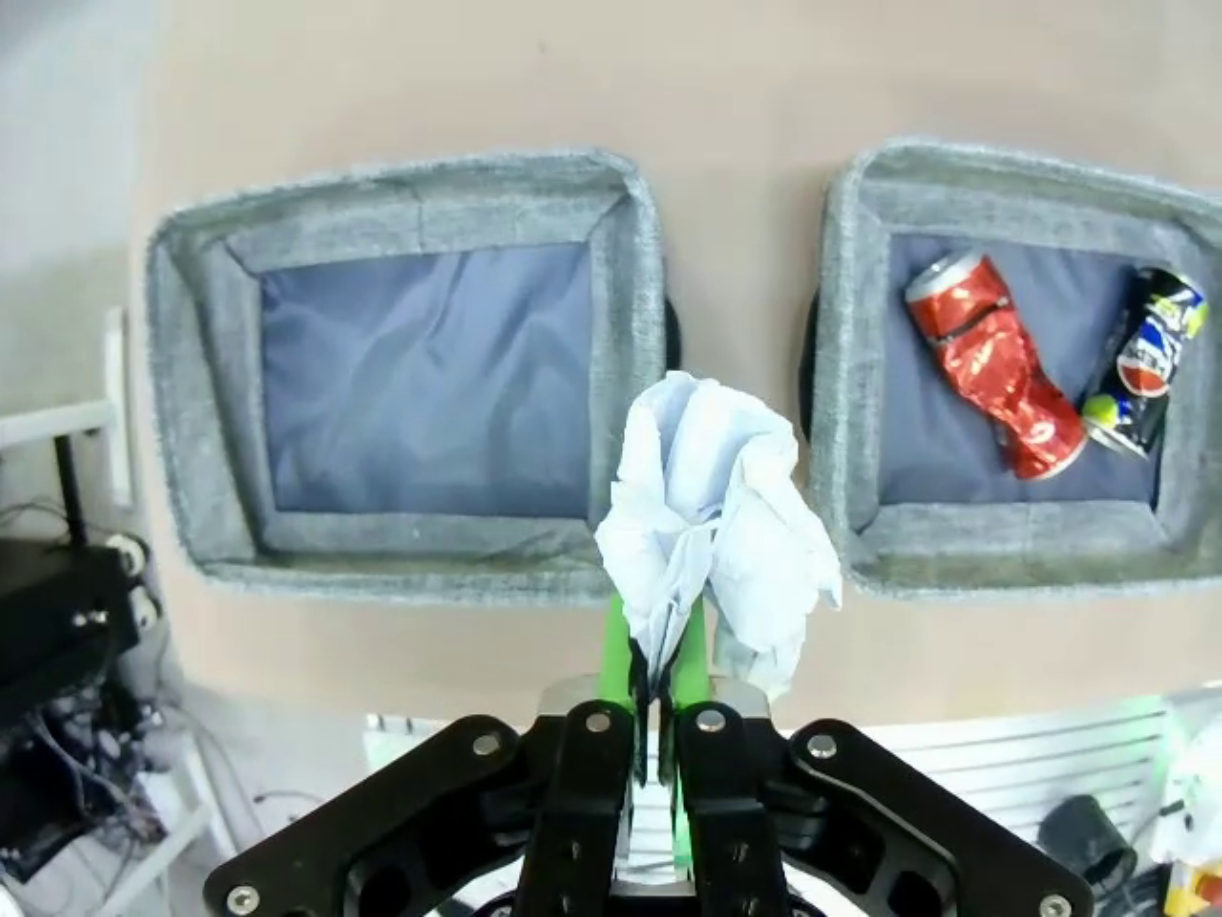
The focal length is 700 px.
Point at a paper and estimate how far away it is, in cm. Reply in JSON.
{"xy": [711, 514], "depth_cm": 13.7}
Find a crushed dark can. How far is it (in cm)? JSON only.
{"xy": [1165, 310], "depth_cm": 29.9}
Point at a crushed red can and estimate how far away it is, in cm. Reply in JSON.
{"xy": [961, 304], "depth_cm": 31.8}
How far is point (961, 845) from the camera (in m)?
0.080
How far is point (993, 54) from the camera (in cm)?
32.8
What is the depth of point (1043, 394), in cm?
32.3
